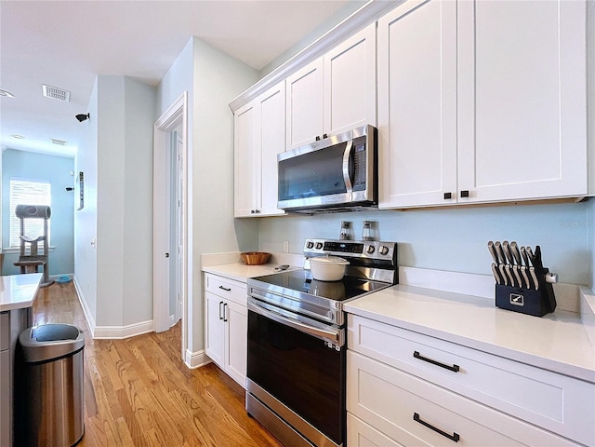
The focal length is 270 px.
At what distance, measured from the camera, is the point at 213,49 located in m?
2.54

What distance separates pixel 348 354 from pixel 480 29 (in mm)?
1564

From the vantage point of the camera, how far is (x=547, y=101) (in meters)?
1.04

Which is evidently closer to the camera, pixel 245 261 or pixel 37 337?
pixel 37 337

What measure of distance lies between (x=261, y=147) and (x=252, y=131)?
0.22 metres

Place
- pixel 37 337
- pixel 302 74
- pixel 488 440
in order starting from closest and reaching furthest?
pixel 488 440 → pixel 37 337 → pixel 302 74

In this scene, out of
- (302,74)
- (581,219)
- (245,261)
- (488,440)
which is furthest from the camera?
(245,261)

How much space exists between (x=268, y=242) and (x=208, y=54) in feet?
6.02

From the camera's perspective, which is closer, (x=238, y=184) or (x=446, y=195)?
(x=446, y=195)

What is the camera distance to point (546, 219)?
4.04 ft

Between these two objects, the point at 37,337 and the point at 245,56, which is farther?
the point at 245,56

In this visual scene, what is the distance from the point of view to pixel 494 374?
0.86m

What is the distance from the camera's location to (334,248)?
2.01m

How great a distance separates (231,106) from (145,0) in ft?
3.09

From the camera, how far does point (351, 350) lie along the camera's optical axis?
126 cm

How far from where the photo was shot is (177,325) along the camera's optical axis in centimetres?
341

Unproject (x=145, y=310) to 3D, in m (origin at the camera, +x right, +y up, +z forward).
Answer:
(-1.78, -1.02, 3.18)

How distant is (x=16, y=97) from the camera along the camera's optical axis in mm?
3533

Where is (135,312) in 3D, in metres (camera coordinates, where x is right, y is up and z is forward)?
(-1.85, -1.01, 3.11)

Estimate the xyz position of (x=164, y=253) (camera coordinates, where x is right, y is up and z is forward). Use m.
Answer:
(-1.58, -0.36, 3.22)

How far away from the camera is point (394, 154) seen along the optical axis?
149 centimetres

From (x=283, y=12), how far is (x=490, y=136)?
1862 mm

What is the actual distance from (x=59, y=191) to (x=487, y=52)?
8053mm
